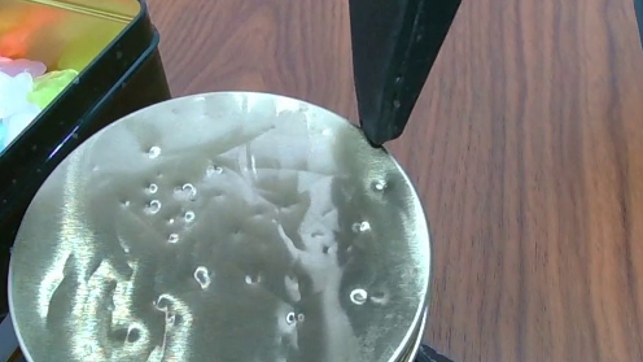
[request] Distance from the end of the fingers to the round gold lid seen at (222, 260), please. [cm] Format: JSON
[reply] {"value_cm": 5.8}
